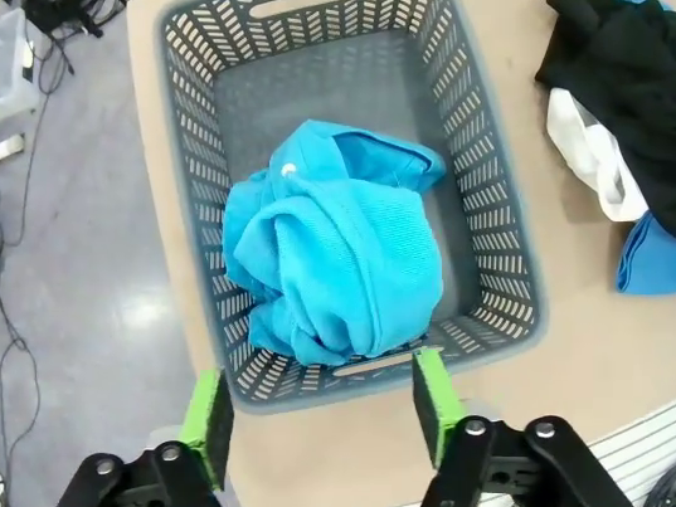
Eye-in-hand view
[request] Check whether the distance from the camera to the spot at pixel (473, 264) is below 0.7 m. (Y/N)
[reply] Y
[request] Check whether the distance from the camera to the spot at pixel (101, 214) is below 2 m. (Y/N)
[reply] Y
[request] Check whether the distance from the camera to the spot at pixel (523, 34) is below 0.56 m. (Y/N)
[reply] Y
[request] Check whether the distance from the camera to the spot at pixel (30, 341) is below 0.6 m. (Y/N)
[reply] N
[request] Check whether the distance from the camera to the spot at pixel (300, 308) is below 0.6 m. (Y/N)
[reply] Y
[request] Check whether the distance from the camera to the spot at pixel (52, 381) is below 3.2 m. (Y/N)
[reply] Y
